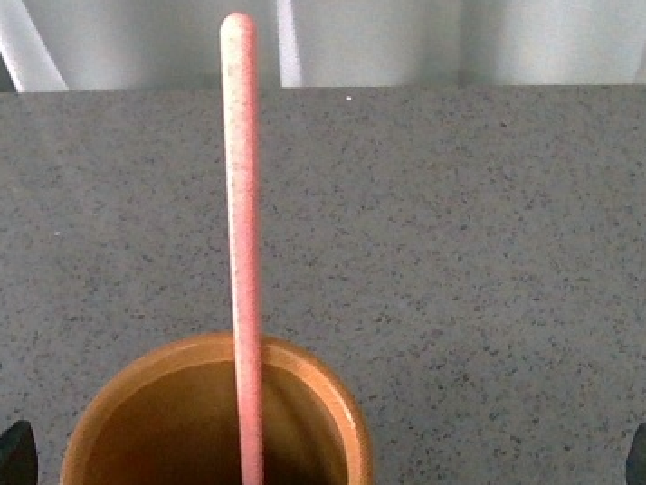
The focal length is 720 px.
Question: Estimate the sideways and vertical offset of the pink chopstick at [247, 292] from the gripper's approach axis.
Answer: Left: 1.1cm, then down: 2.8cm

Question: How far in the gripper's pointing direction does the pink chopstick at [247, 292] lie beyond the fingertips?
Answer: About 8.8cm

